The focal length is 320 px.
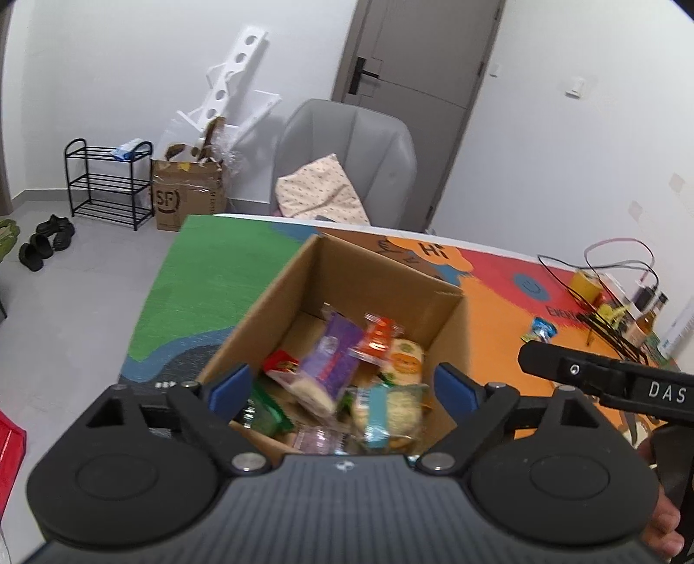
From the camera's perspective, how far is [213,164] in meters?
1.492

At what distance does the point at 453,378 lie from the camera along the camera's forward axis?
0.403 ft

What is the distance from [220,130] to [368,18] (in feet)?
3.514

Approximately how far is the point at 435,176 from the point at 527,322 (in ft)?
6.016

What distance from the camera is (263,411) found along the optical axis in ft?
0.720

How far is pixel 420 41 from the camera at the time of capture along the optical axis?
4.844ft

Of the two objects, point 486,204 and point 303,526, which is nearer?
point 303,526

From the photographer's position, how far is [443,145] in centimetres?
193.9

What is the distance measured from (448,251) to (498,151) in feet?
4.372

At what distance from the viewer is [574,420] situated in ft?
0.252

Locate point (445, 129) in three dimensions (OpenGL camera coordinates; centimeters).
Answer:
(66.2, 105.5, -186.2)

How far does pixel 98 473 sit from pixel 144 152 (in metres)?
1.922

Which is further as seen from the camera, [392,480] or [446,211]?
[446,211]

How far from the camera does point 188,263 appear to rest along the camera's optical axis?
1.285ft

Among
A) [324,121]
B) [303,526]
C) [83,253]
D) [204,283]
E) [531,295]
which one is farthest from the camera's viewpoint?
[83,253]

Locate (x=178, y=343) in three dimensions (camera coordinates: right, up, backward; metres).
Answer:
(-0.167, -0.054, -0.292)

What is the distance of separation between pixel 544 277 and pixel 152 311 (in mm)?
754

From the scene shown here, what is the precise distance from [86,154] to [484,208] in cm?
254.7

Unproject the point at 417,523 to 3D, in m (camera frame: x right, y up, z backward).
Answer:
(0.012, -0.039, -0.043)

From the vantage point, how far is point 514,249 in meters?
1.404

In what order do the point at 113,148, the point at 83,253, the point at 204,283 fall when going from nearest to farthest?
the point at 204,283 → the point at 83,253 → the point at 113,148

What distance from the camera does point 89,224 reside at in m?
1.577

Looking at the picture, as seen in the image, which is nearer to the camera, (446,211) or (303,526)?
(303,526)
